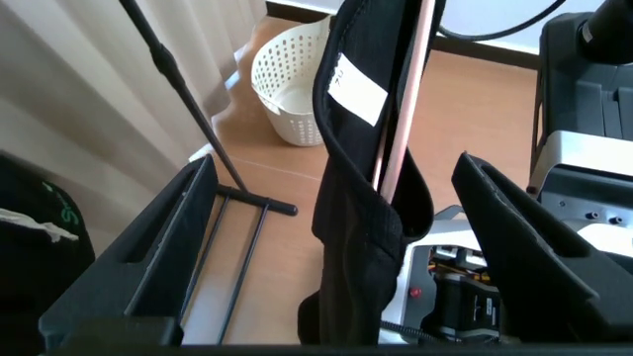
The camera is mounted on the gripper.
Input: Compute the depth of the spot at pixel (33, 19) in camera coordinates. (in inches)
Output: About 21.3 in.
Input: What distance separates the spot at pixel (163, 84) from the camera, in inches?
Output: About 39.8 in.
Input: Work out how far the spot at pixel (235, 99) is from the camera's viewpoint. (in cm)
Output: About 152.2 cm.
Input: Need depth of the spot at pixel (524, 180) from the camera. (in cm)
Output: About 131.3 cm.
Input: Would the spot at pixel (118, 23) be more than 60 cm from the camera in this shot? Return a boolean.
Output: True
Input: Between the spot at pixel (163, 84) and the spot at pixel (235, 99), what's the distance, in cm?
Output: About 52.8 cm.
